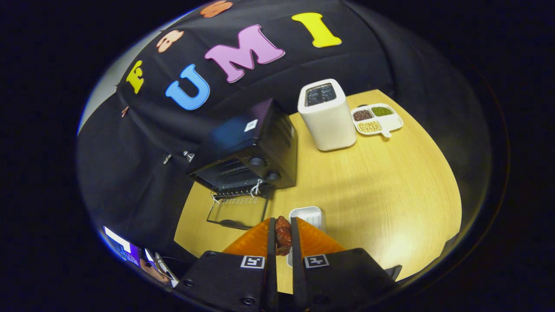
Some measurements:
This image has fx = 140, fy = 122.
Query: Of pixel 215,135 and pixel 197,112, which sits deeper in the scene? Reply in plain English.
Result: Of the pair pixel 215,135 and pixel 197,112, the one farther out is pixel 197,112.
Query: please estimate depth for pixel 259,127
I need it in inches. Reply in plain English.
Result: From where the picture was taken, pixel 259,127 is about 11.7 inches away.
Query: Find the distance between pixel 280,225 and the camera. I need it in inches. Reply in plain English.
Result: The image puts pixel 280,225 at a depth of 4.7 inches.
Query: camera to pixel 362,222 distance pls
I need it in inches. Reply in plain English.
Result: From the viewpoint of this photo, pixel 362,222 is 8.7 inches away.
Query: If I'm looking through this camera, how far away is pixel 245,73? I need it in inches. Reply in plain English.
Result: From the viewpoint of this photo, pixel 245,73 is 23.1 inches away.
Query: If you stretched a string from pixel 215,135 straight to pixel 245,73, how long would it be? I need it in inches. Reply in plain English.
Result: The direct distance between pixel 215,135 and pixel 245,73 works out to 18.2 inches.
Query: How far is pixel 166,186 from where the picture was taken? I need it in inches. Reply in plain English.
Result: In camera coordinates, pixel 166,186 has a depth of 36.9 inches.
